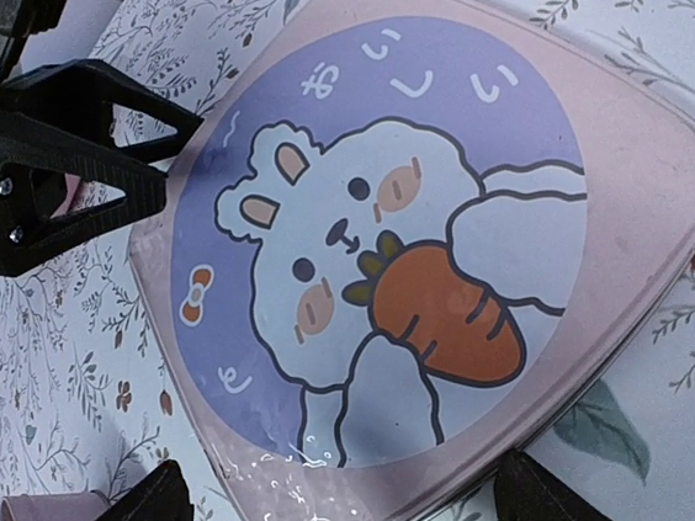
**What's the camera depth reading for the pink lid located at [632, 160] (cm)? Answer in JSON.**
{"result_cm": 9.1}

**Which one is deeper in the image, point [579, 302] or point [334, 445]? Answer in JSON.**
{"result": "point [334, 445]"}

**Tell me the distance from the viewpoint to point [558, 429]. Measure in cm. Answer in JSON.**
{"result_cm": 9.0}

